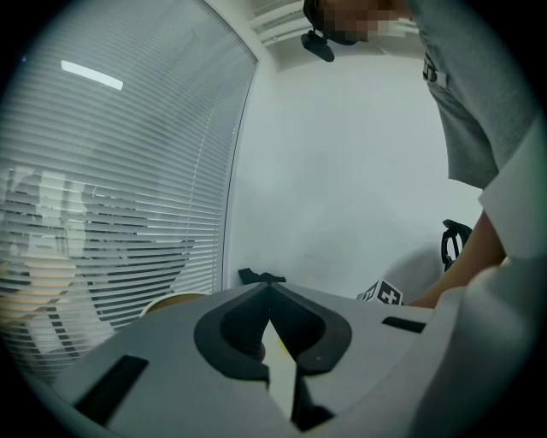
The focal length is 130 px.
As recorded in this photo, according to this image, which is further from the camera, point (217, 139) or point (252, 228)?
point (252, 228)

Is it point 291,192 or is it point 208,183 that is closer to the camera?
point 208,183

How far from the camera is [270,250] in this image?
0.740m

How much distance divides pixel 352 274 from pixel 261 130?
1005 mm

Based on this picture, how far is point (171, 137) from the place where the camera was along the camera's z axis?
0.341m

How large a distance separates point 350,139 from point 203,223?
2.858 ft

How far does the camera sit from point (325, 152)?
2.105 feet

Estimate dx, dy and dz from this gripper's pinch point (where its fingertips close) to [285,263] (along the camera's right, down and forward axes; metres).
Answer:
(0.057, 0.201, 0.610)

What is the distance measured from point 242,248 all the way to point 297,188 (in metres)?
0.444

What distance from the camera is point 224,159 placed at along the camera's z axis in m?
0.590

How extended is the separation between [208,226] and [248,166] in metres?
0.399

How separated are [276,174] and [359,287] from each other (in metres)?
0.775

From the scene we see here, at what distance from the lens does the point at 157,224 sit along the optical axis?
34.1 cm

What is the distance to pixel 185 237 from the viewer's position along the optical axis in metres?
0.444

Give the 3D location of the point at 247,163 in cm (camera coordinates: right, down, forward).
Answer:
(-15.2, -31.7, 69.9)

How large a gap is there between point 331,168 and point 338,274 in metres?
0.564

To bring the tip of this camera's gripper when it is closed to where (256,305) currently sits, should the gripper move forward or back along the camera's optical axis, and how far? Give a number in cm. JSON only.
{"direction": "back", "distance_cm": 2.7}

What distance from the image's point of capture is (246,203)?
688 mm

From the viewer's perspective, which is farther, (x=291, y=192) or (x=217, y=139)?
(x=291, y=192)

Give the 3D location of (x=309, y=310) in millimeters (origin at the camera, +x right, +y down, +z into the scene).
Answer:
(20, 51, 62)

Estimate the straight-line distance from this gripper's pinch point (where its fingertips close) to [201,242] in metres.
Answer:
0.514

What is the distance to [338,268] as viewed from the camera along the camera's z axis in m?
0.617

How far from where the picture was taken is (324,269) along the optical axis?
644 mm

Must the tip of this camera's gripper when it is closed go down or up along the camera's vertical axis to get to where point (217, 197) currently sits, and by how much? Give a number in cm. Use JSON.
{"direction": "up", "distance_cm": 15.7}

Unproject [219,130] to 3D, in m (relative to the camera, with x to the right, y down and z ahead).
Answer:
(-0.267, -0.433, 0.531)
